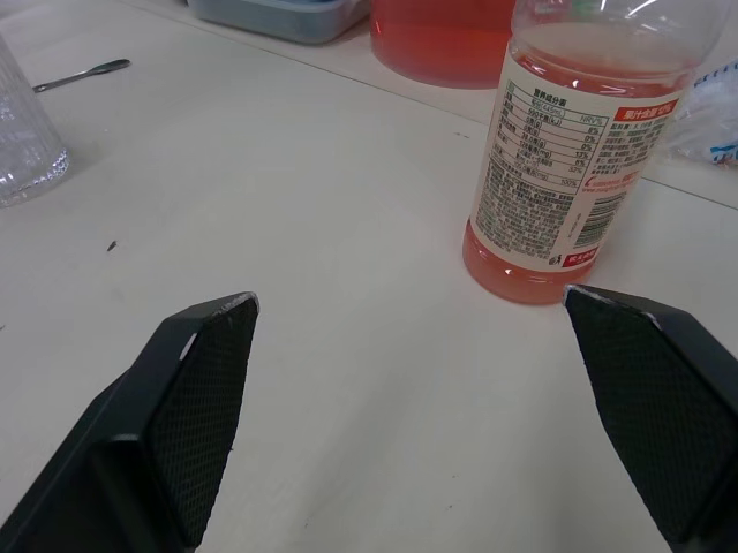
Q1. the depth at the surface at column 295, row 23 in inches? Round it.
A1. ~15 in.

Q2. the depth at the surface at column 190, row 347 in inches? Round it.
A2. ~3 in.

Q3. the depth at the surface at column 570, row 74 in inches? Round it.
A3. ~6 in.

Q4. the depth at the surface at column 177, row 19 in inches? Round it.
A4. ~18 in.

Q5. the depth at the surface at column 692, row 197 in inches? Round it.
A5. ~10 in.

